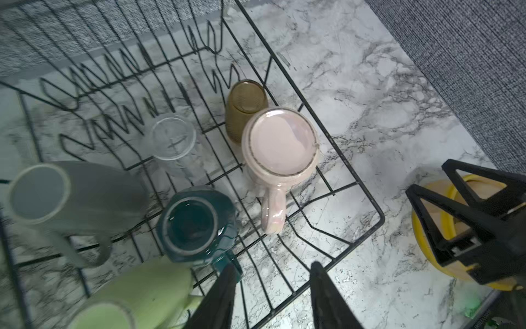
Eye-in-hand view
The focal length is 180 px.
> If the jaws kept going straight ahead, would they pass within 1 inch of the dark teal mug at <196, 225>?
No
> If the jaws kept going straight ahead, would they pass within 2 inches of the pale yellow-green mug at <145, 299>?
No
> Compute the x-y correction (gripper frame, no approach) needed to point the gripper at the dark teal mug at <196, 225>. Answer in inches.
It's 2.6 inches left and 1.2 inches down.
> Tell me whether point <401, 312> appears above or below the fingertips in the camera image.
Point <401, 312> appears below the fingertips in the camera image.
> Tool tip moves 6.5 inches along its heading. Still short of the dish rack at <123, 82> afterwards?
Yes
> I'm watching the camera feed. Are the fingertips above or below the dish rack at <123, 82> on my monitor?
In the picture, the fingertips are below the dish rack at <123, 82>.
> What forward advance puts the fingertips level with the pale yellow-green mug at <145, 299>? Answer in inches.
Still 1.4 inches.
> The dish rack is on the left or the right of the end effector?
That's left.
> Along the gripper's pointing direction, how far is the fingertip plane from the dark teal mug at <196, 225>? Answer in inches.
Roughly 2.5 inches.
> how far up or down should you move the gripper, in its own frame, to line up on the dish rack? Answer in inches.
2.6 inches up relative to the gripper axis.
